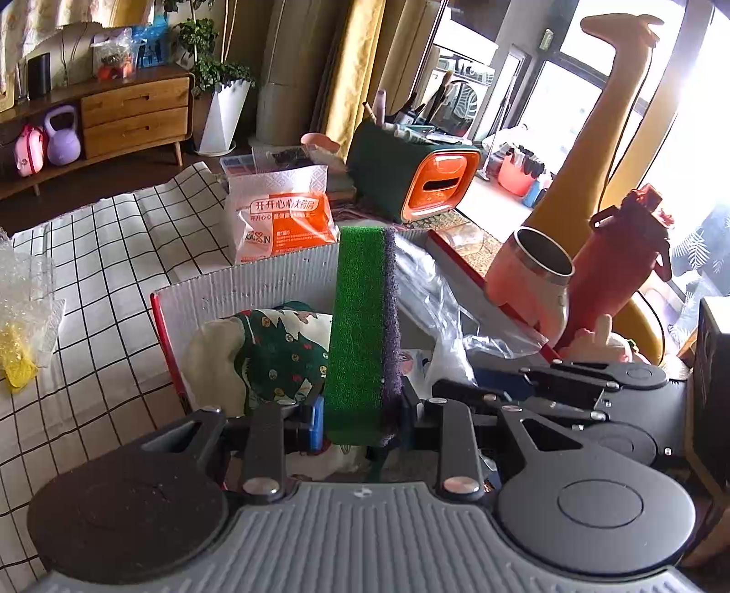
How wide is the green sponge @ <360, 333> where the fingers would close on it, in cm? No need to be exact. 3 centimetres
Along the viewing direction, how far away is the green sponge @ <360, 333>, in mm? 138 millimetres
